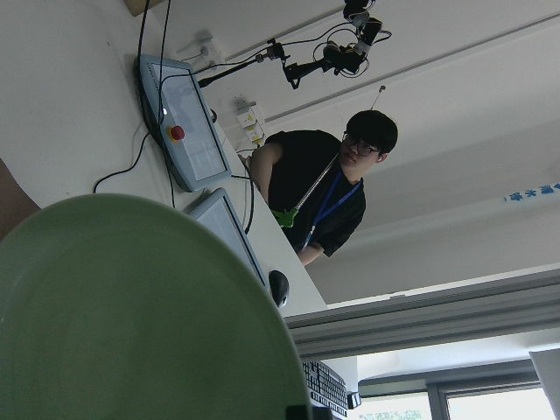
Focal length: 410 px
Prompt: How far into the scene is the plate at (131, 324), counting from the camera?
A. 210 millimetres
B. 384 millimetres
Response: A

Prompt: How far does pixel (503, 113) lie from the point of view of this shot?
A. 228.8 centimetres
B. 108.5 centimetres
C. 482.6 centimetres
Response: A

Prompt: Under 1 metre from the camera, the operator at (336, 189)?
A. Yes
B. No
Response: B

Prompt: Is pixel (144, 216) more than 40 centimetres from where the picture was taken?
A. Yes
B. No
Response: B

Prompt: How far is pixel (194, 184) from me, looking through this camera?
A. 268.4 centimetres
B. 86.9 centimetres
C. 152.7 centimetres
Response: B

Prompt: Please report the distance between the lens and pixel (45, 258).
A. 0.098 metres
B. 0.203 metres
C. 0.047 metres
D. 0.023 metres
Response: B

